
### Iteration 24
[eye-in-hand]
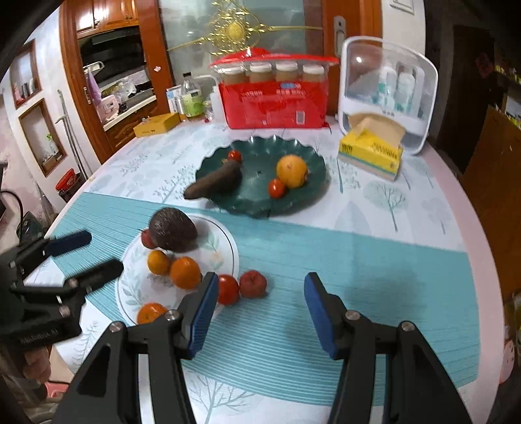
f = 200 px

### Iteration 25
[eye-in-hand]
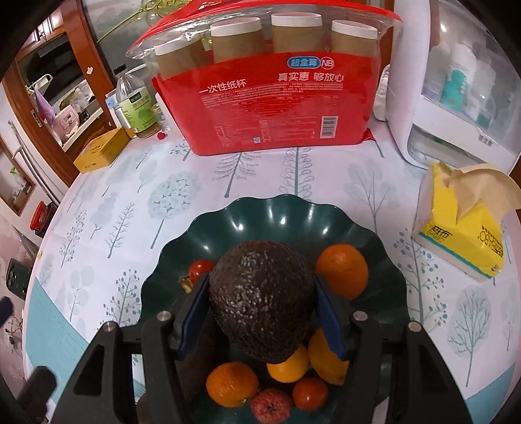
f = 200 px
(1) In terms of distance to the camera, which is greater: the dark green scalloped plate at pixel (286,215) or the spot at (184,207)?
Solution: The spot at (184,207)
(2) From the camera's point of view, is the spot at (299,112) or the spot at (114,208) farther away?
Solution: The spot at (114,208)
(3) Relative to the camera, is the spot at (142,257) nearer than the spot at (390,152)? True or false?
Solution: True
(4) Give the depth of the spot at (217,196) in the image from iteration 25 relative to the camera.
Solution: 24.5 centimetres
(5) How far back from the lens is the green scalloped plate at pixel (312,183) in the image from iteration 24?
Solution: 31.9 centimetres
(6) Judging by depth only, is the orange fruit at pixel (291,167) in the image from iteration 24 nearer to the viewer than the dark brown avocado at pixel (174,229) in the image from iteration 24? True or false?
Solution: False
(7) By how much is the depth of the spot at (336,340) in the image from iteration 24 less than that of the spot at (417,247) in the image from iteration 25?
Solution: 10.2 centimetres
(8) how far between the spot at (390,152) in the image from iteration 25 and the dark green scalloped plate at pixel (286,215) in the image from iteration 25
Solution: 21.3 centimetres
